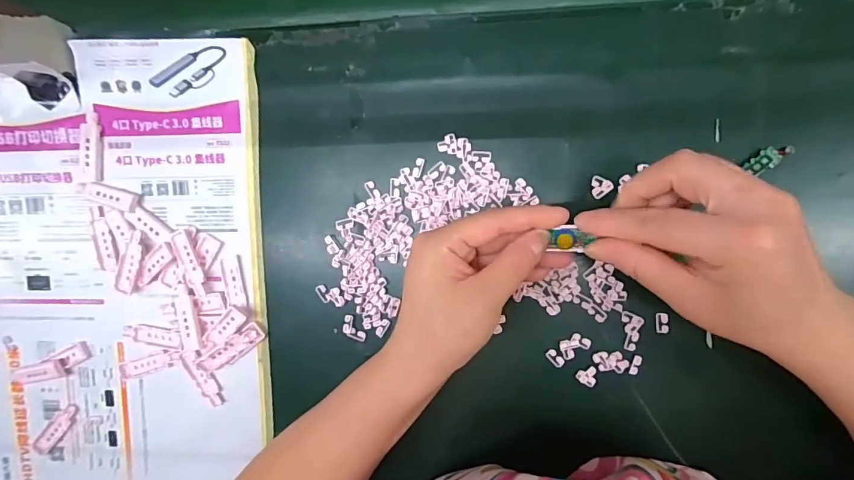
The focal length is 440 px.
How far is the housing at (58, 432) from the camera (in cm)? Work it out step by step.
Edges: (75, 405), (37, 453)
Real span ≈ 5.4 cm
Span in the image = sqrt((75 - 37)^2 + (453 - 405)^2) = 61 px
Distance = focal length * real span / span in the image = 440 * 5.4 / 61 = 39.0 cm
